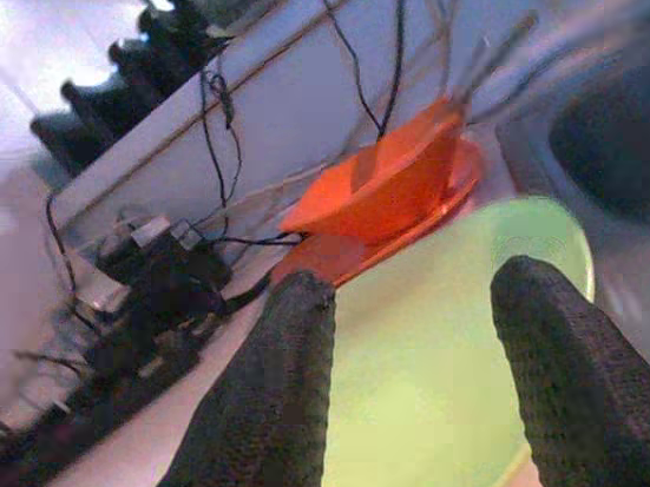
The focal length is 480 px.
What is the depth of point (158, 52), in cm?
62.5
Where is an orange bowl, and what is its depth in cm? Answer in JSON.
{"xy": [386, 186], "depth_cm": 32.8}
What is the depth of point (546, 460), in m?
0.075
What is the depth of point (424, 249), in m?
0.304
